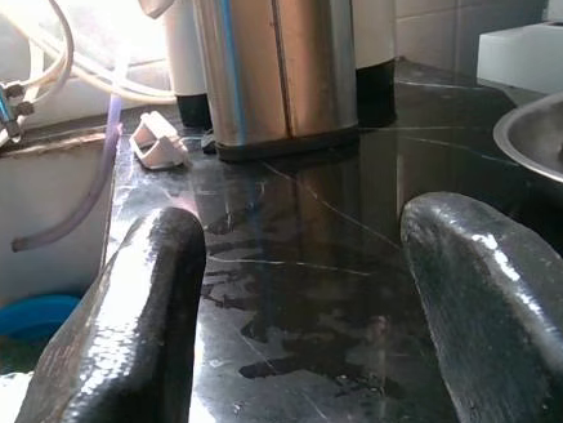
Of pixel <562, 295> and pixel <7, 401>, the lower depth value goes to pixel <562, 295>.
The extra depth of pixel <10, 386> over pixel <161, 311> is 0.080 meters.
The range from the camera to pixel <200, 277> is 0.087 meters.
